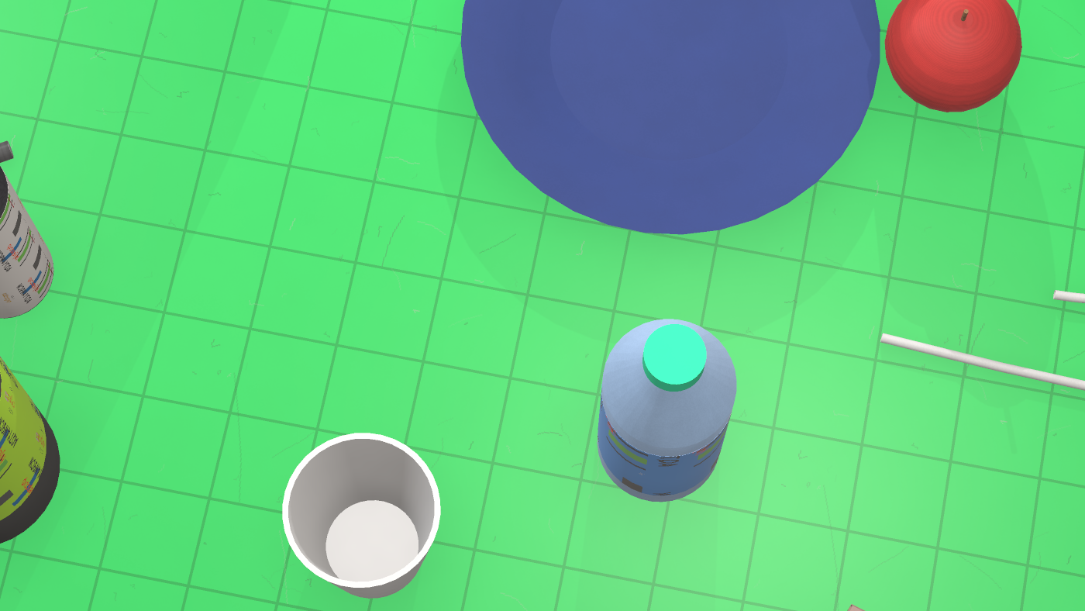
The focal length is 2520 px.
Operator: Measured from the camera, is the bottle near column 665, row 409 farther than the spot at column 535, row 97?
Robot: No
Operator: How far away from the viewer does the spot at column 358, row 291 sit in meters? Tell me briefly.
Robot: 1.38 metres from the camera.
Operator: Range to the spot at column 490, row 53 in meters? Tell me briefly.
Robot: About 1.41 metres.
Operator: camera to the cup near column 362, row 513 distance pls
Use meters. Tell me briefly.
Robot: Around 1.34 metres.
